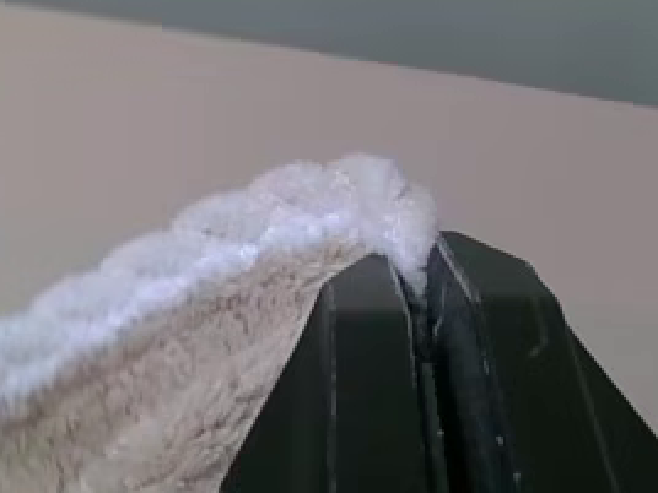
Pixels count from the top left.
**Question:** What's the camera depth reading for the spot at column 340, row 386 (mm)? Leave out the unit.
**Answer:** 73

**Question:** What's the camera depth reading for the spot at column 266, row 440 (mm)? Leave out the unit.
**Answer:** 71

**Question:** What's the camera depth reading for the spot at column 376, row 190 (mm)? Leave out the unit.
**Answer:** 105

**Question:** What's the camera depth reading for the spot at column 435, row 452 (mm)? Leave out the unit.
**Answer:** 73

